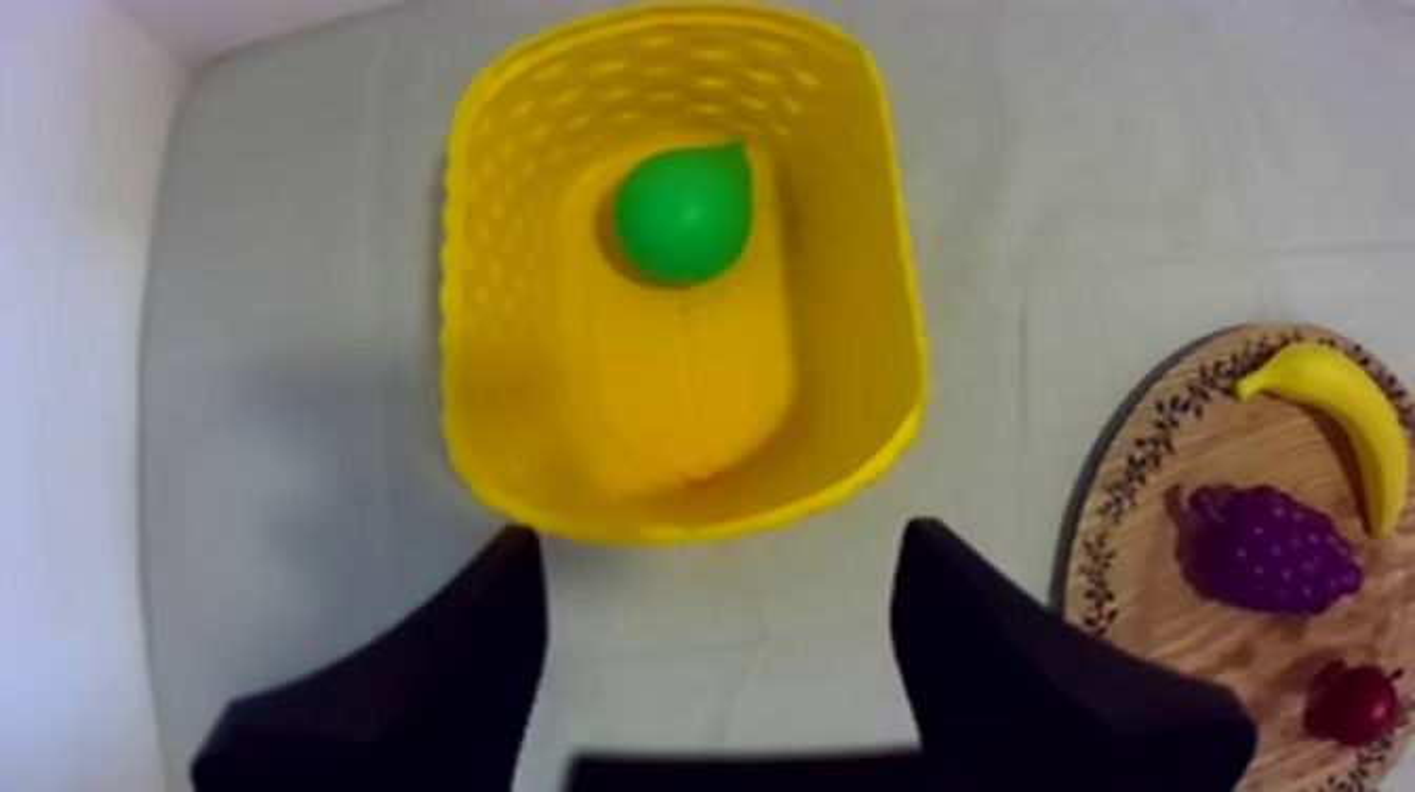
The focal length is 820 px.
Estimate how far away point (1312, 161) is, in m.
0.427
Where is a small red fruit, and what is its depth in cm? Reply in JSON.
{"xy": [1352, 700], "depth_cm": 34.6}
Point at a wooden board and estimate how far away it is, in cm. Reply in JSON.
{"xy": [1197, 439], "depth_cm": 39.7}
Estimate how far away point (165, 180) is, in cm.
46.5
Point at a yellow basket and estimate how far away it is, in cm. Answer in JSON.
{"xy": [670, 413], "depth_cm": 42.5}
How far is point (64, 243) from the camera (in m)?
0.388
